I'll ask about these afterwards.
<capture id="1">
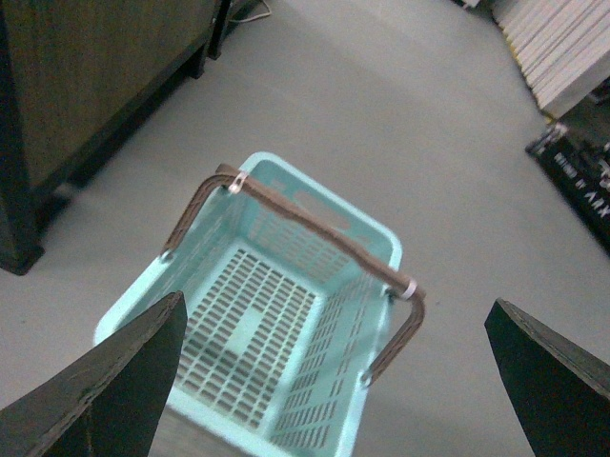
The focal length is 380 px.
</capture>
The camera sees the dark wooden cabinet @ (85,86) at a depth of 0.492 m.
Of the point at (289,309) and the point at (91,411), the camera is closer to the point at (91,411).
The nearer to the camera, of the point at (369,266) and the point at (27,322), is the point at (369,266).
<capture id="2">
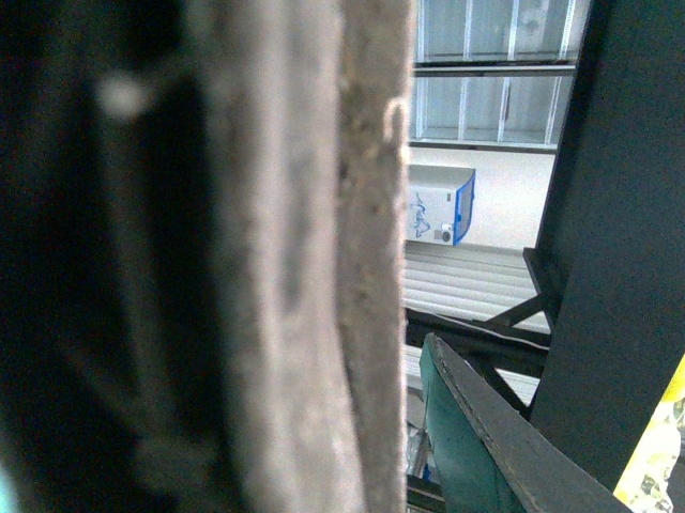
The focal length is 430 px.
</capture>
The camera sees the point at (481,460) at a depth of 0.069 m.
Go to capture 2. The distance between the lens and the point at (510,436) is 0.069 m.
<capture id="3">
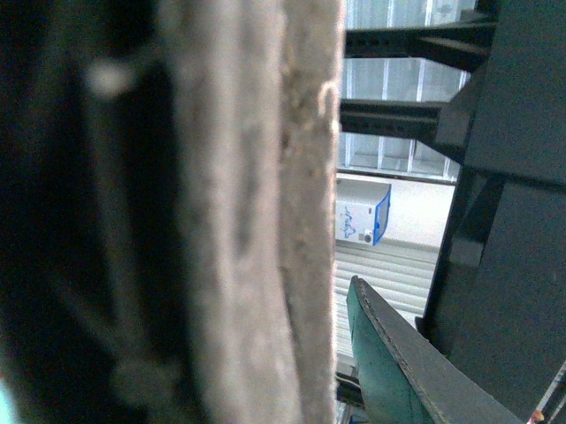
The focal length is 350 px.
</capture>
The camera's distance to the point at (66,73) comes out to 0.069 m.
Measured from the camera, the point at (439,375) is 0.064 m away.
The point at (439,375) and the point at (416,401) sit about 0.007 m from each other.
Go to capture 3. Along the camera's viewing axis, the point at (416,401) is 0.061 m out.
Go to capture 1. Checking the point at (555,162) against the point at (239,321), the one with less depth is the point at (239,321).
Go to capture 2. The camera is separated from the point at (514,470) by 0.063 m.
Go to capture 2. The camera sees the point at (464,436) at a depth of 0.075 m.
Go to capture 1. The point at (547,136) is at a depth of 1.623 m.
